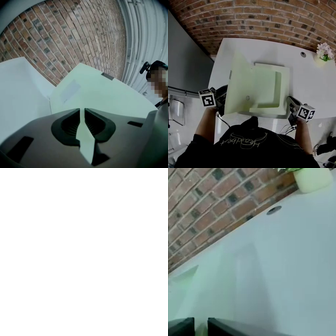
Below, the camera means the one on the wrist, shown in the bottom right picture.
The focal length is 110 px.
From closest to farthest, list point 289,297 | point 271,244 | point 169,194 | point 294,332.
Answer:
point 294,332 → point 289,297 → point 271,244 → point 169,194

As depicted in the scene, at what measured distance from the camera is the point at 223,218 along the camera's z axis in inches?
19.59

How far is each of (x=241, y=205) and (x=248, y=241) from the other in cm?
22.9

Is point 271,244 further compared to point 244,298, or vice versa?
point 271,244

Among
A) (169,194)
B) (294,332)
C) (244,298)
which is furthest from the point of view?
(169,194)

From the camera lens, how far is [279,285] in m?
0.175

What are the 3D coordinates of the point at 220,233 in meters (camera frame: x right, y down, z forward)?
(-0.147, -0.095, 0.530)

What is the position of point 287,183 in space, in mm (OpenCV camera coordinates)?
(168, -280, 466)

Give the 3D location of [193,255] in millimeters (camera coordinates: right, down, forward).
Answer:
(-324, 12, 569)

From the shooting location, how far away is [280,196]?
1.600 feet

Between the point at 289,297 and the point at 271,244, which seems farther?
the point at 271,244

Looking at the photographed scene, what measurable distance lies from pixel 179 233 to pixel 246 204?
1.201ft

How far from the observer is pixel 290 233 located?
0.266 m

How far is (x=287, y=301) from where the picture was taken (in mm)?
148

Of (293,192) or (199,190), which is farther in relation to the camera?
(293,192)

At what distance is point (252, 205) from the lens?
19.33 inches

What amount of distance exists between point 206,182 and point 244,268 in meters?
0.403

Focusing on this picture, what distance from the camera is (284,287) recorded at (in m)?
0.168

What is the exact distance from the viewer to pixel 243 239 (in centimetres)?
37.1

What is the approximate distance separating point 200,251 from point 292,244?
48.7 centimetres

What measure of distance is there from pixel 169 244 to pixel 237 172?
516mm

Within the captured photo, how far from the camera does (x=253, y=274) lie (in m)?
0.219

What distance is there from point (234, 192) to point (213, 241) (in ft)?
0.835
